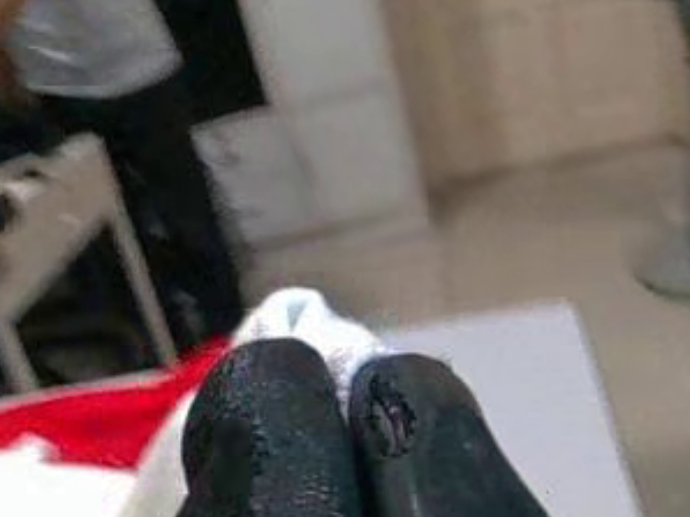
How much more depth does the point at (17,427) have than the point at (290,416)?
A) 9 inches B) 19 inches
B) 19 inches
When you look at this picture and think about how far things are from the camera, which would you say is nearer, the point at (348,392) or the point at (362,337)?
A) the point at (362,337) B) the point at (348,392)
B) the point at (348,392)
The point at (204,443): more than 1 inch from the lens or not?
A) No B) Yes
B) Yes
Say which is nearer to the lens: the point at (253,399) or the point at (575,323).
A) the point at (253,399) B) the point at (575,323)
A) the point at (253,399)
